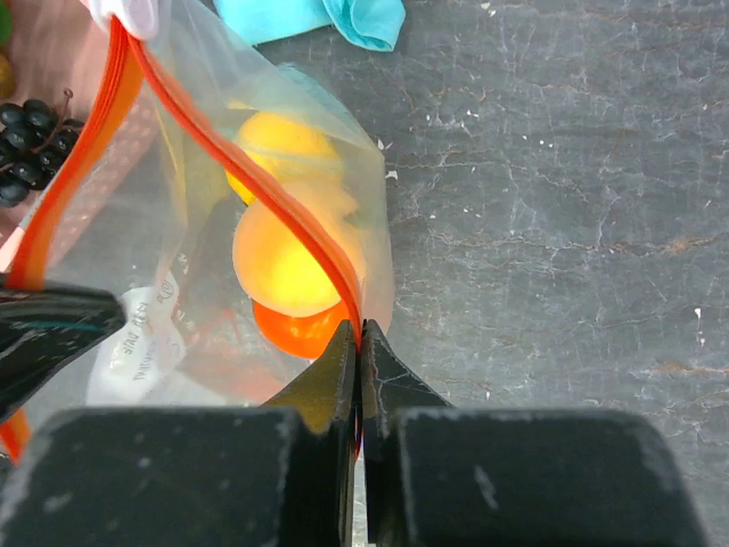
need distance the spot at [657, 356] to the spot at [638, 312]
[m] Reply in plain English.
Roughly 0.040 m in a straight line.
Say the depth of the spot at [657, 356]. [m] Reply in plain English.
Approximately 0.358 m.
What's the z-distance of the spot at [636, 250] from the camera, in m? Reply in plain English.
It's about 0.348 m away.
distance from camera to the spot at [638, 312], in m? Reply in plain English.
Roughly 0.355 m from the viewpoint.
